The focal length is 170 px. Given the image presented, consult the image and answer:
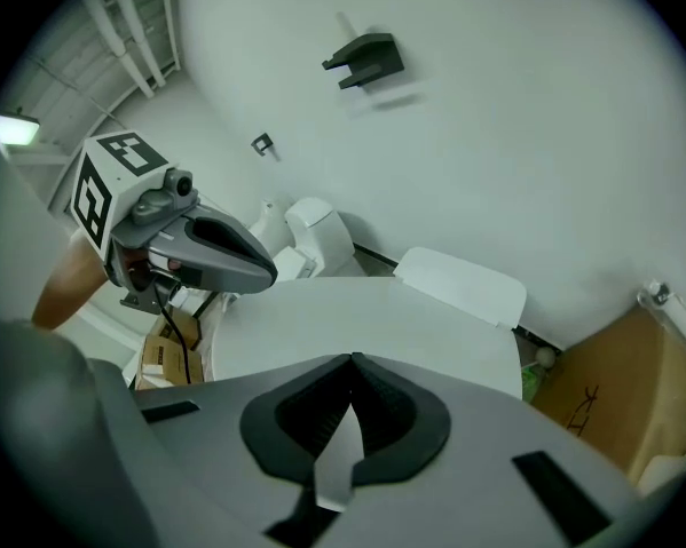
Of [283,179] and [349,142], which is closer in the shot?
[349,142]

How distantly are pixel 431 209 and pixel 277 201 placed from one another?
1.478m

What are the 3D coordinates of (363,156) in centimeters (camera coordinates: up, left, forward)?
(45.4, -7.5, 58.7)

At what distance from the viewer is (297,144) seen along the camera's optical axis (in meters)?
0.837

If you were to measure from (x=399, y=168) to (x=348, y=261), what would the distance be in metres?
0.663

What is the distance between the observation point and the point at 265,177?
1869 mm

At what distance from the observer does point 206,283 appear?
118mm

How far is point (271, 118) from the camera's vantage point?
0.770m

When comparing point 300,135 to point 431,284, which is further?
point 300,135

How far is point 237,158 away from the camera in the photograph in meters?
1.675

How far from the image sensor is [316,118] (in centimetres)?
57.3

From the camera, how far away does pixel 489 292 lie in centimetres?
37.7

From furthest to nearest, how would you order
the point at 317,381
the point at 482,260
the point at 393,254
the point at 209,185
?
1. the point at 209,185
2. the point at 393,254
3. the point at 482,260
4. the point at 317,381

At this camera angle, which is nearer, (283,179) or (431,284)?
(431,284)

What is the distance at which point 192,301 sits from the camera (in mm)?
2088

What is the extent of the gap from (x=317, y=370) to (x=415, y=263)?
20.78 inches

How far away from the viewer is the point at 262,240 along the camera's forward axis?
1.583m

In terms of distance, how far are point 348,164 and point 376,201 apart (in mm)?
213

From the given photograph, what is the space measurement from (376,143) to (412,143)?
0.145m

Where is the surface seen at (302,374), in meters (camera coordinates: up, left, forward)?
(-0.052, 0.021, 0.082)

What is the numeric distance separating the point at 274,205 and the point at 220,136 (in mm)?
1183

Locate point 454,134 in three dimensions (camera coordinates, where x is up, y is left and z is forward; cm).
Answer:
(33.7, -26.2, 30.1)

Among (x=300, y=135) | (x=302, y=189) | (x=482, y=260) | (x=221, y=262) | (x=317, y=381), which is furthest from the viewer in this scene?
(x=302, y=189)
